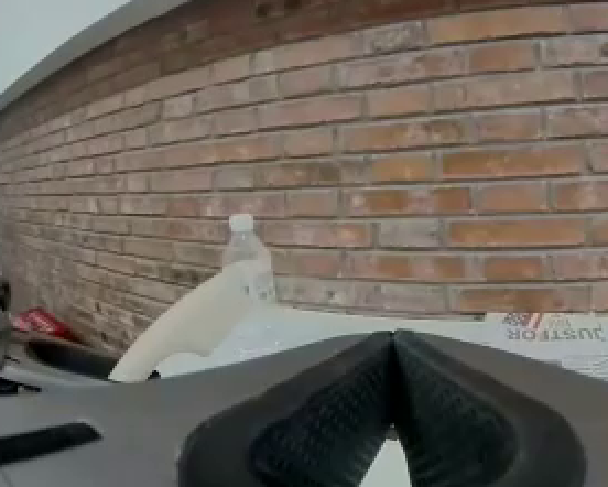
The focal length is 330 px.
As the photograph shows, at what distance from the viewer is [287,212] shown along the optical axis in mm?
681

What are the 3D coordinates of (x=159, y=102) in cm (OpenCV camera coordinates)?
(-38.8, -34.4, 81.6)

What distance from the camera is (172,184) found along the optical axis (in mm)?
840

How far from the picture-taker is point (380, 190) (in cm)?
57.1

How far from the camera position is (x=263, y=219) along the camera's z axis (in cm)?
71.6

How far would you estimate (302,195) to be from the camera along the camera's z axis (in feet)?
2.145

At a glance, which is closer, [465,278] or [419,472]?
[419,472]

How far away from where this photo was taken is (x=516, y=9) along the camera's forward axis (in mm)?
373

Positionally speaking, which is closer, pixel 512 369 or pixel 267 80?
pixel 512 369

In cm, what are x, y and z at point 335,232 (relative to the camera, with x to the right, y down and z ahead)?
(5.9, -2.0, 63.6)

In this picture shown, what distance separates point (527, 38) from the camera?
0.381 meters

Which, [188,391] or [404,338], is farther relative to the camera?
[404,338]

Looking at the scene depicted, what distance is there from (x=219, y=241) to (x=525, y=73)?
71.7cm

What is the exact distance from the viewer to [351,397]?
9.4 centimetres

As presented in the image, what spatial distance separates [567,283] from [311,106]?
0.560m

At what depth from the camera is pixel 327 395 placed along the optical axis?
84mm

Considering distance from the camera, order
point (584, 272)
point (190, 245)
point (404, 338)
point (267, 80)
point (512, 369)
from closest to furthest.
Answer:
point (512, 369), point (404, 338), point (584, 272), point (267, 80), point (190, 245)

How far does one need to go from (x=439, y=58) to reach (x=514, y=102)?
148mm

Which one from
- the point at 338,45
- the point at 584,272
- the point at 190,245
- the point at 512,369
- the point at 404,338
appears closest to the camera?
the point at 512,369

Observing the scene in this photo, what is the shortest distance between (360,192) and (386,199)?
51mm

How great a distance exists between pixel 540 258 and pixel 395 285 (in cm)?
26.0

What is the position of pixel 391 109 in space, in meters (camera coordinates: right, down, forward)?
(0.144, -0.230, 0.525)

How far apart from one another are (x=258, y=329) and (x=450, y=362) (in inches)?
17.08
